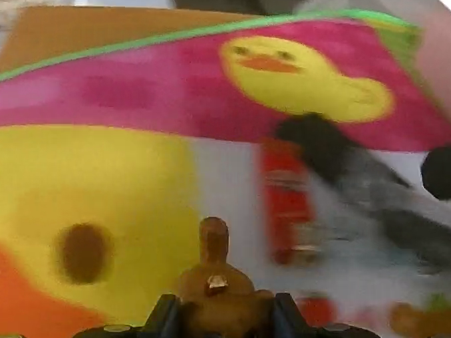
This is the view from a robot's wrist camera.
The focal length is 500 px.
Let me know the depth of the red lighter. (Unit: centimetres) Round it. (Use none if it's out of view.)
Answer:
Maybe 24 cm.
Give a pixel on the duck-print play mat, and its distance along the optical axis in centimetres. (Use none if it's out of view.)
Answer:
(22, 239), 19 cm
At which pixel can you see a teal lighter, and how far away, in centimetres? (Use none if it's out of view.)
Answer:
none
